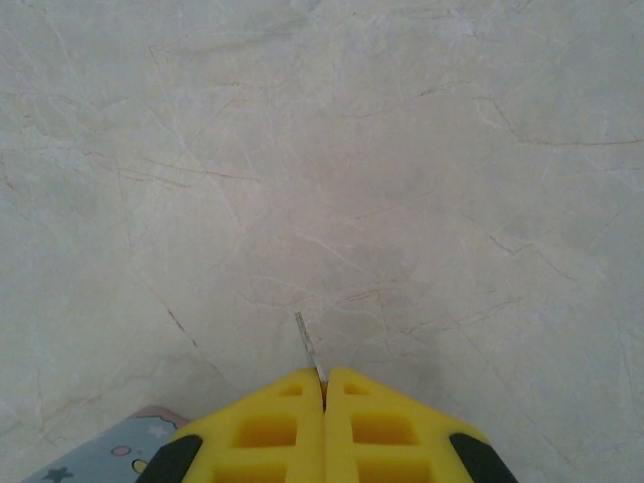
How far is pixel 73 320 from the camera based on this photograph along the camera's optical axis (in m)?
0.154

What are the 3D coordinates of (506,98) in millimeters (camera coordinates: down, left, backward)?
(-52, -69, -142)

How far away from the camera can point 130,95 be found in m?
0.159

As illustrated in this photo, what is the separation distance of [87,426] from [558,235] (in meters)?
0.188

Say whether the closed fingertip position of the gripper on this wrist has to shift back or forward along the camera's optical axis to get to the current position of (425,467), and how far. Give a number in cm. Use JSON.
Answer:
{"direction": "back", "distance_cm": 3.5}

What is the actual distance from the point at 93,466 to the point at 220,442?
0.066m

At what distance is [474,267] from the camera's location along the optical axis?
0.139 m

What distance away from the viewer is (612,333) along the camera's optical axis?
13.2 centimetres

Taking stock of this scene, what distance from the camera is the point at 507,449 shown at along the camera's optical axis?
13.3cm

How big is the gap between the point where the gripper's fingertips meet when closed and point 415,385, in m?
0.058

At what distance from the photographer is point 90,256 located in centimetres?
15.5

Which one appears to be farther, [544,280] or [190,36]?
[190,36]

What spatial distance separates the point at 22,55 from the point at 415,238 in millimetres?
179

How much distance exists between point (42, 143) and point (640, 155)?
227 millimetres

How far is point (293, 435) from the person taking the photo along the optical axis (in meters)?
0.072

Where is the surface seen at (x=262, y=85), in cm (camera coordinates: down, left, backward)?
(-6.1, 2.1, -15.3)

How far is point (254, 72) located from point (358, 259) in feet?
0.272

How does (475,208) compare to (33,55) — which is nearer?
(475,208)

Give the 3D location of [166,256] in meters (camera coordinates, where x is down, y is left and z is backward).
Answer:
(0.005, 0.058, -0.152)

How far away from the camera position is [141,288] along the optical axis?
0.498ft

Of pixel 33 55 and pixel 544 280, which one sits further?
pixel 33 55

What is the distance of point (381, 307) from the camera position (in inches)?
5.57

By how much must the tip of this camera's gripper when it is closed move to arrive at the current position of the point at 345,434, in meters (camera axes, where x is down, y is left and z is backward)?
(-0.004, -0.003, 0.028)

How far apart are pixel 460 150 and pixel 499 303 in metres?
0.056

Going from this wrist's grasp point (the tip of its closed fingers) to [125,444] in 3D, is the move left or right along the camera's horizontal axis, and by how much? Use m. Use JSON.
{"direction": "left", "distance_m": 0.058}
